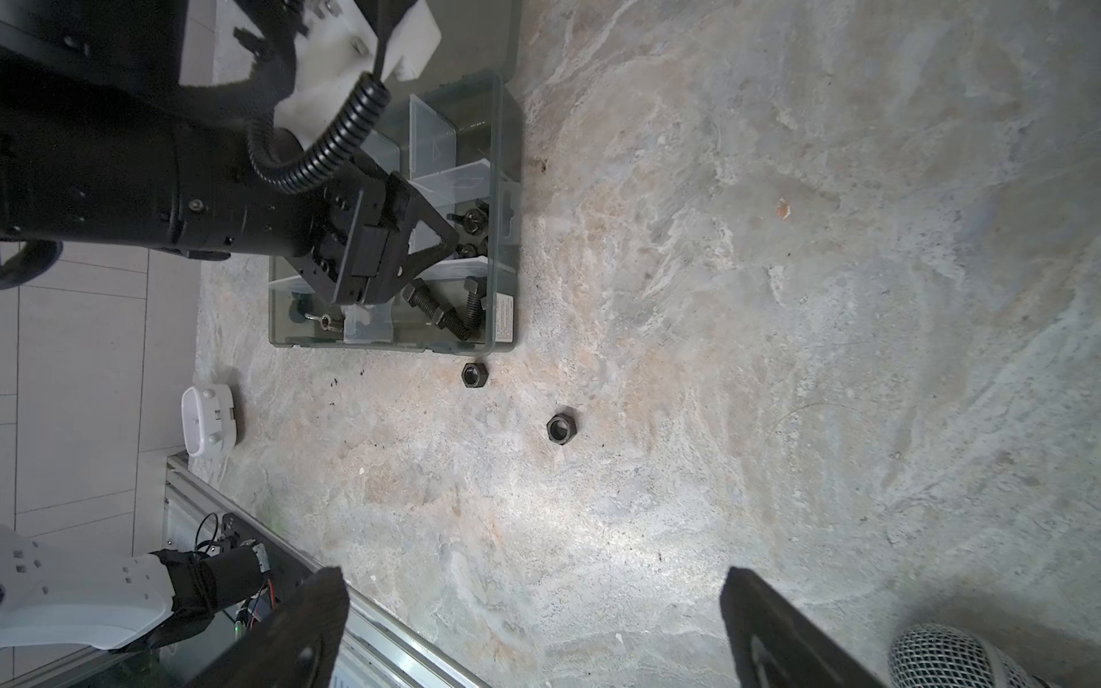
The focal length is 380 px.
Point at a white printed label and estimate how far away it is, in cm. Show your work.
Pixel: (502, 304)
Edges: (504, 294), (504, 341)
Span in pixels = 341 - 294 = 47 px
Actual span ~ 3.5 cm
Depth = focal length * actual span / span in pixels = 380 * 3.5 / 47 = 28.3 cm
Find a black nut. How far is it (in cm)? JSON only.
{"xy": [559, 426], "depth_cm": 31.1}
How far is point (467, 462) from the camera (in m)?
0.362
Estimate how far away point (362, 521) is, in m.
0.434
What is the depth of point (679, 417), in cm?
27.1
